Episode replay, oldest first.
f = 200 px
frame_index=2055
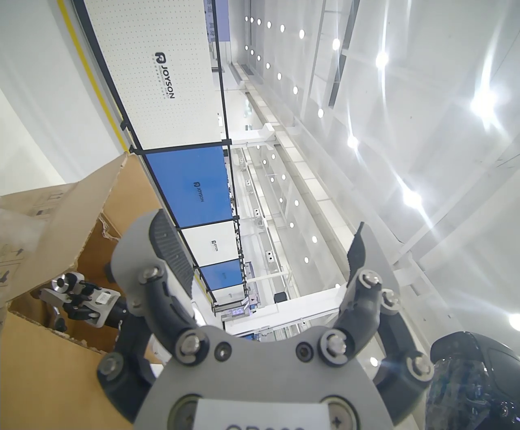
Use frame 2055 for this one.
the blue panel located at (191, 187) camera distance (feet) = 9.2
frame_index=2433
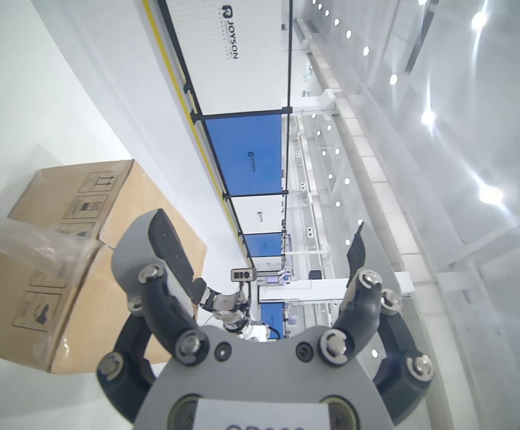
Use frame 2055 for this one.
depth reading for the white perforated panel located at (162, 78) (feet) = 6.0
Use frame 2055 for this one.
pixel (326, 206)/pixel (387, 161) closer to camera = pixel (387, 161)
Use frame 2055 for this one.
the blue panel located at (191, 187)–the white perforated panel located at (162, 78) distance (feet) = 4.5
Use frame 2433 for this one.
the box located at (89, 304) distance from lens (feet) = 0.6
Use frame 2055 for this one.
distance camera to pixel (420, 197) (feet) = 14.7
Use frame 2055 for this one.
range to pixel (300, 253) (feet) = 25.7
